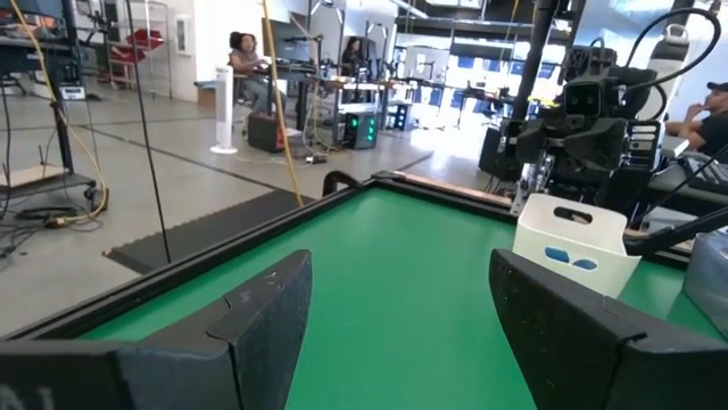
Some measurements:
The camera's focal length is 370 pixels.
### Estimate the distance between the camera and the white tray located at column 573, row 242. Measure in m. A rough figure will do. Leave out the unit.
0.4

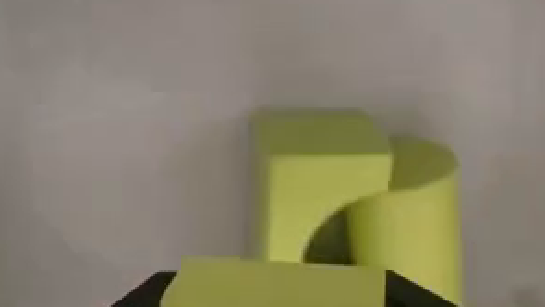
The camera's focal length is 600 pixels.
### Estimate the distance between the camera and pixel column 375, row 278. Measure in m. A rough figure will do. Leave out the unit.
0.1

